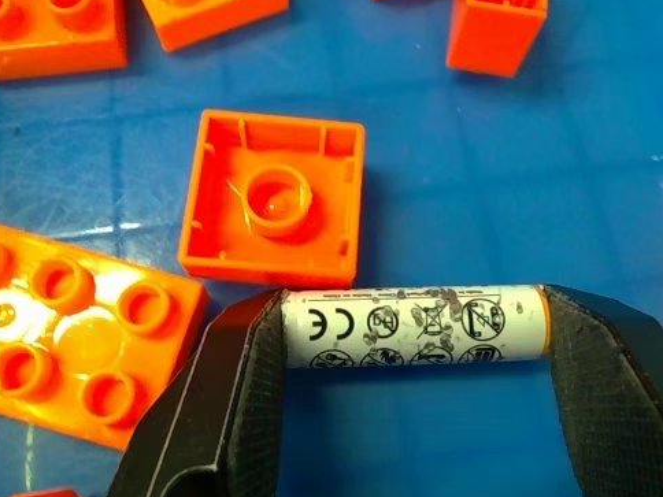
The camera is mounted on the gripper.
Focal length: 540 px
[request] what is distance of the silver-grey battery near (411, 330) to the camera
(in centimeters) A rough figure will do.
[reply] 9
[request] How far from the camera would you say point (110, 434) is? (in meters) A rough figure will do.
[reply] 0.09
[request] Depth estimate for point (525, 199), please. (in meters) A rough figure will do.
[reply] 0.12
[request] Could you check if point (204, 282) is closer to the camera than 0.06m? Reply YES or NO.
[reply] NO
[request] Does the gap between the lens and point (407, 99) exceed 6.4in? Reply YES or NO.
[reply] NO
